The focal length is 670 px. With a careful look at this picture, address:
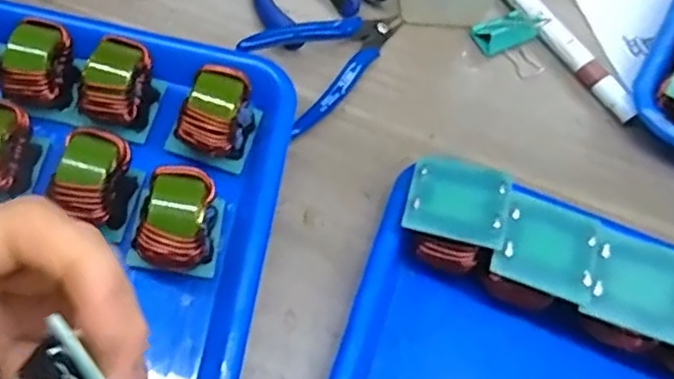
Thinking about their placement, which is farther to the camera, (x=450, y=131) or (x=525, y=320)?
(x=450, y=131)

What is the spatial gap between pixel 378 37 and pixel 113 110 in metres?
0.190

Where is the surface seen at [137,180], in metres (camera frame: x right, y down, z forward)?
(-0.114, -0.005, 0.364)

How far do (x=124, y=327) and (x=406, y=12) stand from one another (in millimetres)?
365

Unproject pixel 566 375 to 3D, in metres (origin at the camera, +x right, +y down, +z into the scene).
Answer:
(0.112, 0.093, 0.381)

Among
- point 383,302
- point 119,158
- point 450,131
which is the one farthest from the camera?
point 450,131

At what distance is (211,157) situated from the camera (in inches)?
14.77

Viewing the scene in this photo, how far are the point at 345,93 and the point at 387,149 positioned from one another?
4.3cm

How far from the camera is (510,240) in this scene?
34.8cm

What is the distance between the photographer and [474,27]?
0.468 m

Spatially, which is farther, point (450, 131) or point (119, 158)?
point (450, 131)

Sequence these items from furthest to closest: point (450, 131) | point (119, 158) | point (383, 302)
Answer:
point (450, 131), point (383, 302), point (119, 158)

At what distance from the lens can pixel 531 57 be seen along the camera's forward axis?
472mm

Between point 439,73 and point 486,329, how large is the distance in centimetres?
16.9

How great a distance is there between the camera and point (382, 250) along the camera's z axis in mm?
361

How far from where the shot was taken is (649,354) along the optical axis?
382 millimetres

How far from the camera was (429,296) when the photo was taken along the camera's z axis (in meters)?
0.374

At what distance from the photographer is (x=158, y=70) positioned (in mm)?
387

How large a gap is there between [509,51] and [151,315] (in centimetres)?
29.3

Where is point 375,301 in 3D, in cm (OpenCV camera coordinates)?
(1.6, 5.6, 36.1)

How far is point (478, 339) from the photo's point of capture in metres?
0.378

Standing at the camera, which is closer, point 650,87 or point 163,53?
point 163,53

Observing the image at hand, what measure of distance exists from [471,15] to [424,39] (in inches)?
1.39
